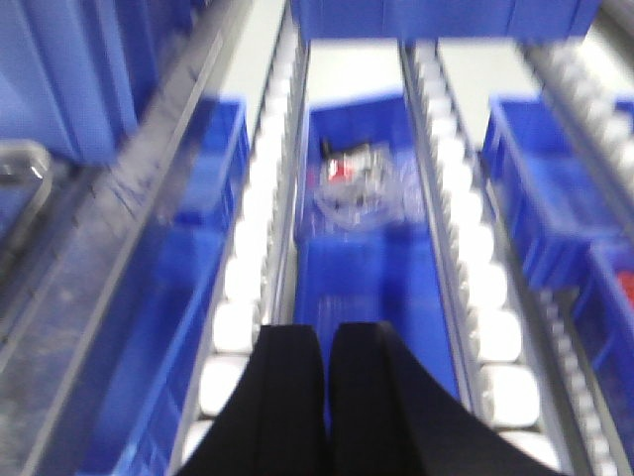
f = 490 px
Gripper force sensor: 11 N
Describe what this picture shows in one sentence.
Blue plastic bins sit on a rack with metal rails and rows of white rollers, one bin holding what looks like a clear plastic bag with something red in it, and the dark gripper tips show at the bottom.
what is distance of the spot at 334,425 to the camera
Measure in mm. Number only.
83
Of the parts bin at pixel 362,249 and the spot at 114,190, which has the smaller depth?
spot at 114,190
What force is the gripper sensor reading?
11 N
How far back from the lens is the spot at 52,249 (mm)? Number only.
327
